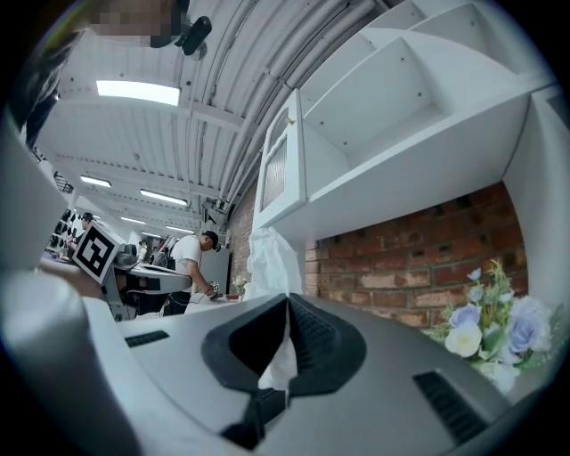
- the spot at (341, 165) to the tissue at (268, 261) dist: 42.8 centimeters
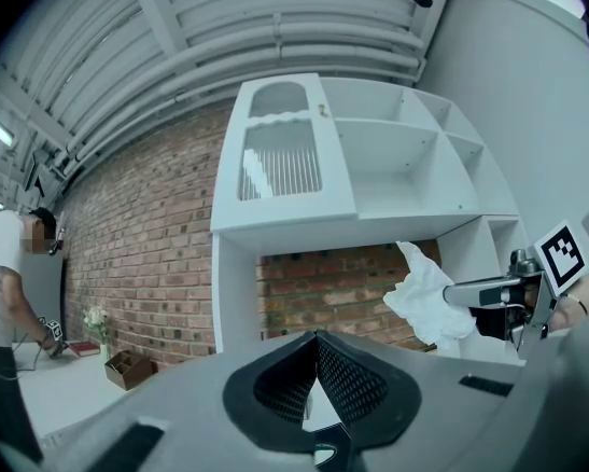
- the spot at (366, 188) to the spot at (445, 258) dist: 40.5 centimeters
